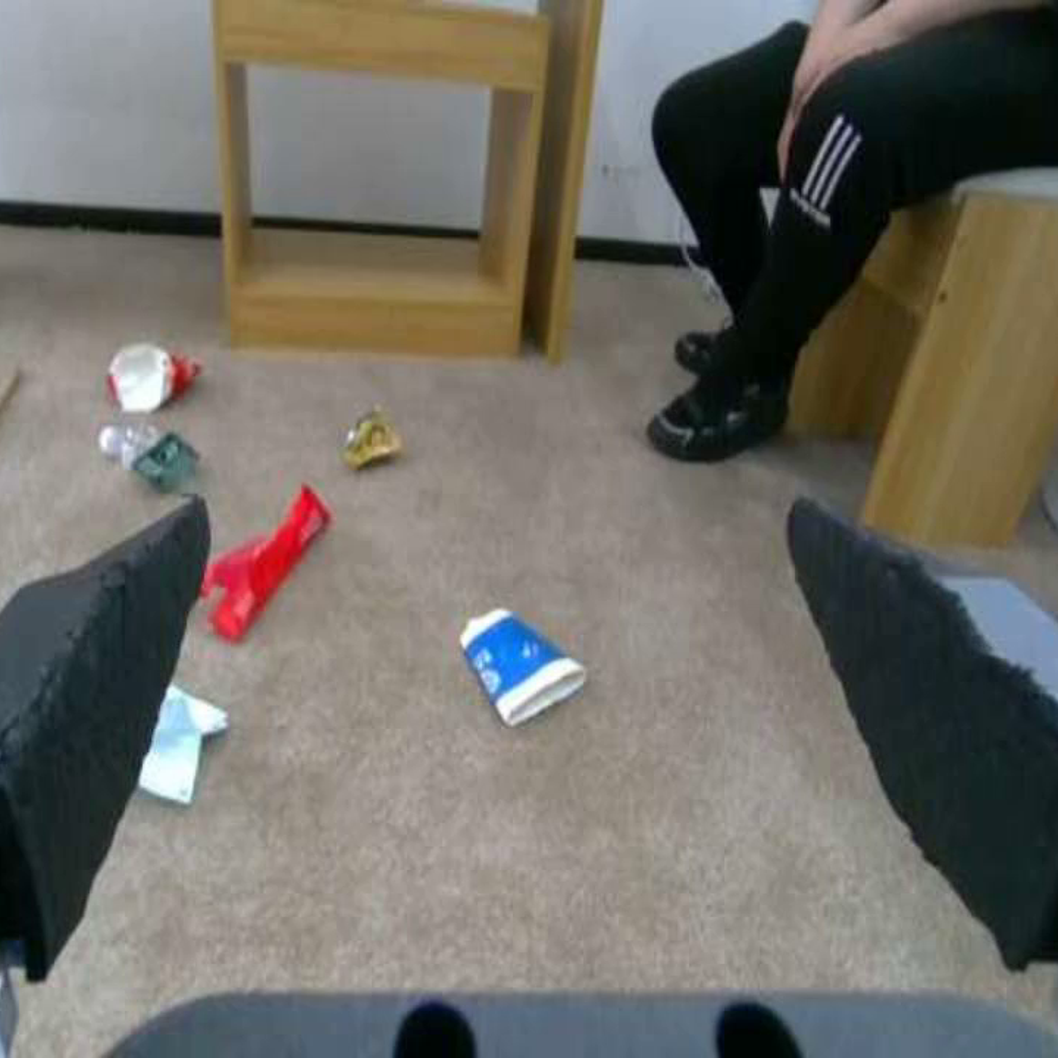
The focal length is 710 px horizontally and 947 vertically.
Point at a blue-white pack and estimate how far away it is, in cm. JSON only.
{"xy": [523, 673], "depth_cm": 76.5}
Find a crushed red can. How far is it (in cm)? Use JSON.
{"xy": [150, 376], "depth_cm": 114.8}
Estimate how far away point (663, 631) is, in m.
0.874
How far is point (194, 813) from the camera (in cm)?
63.6
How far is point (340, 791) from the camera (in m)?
0.668
